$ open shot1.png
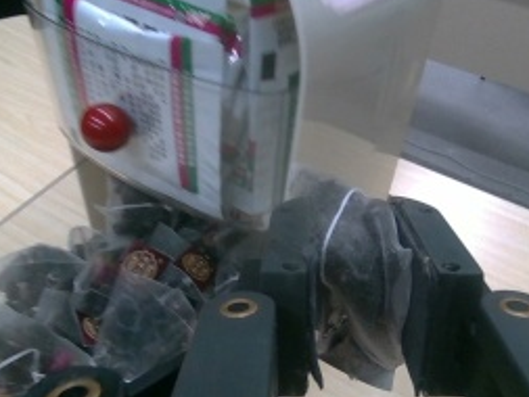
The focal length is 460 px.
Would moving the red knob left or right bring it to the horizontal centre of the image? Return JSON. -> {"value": "right"}
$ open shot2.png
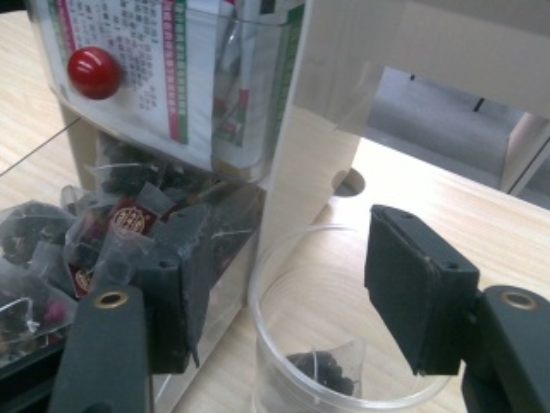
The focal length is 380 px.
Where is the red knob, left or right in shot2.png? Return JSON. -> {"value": "left"}
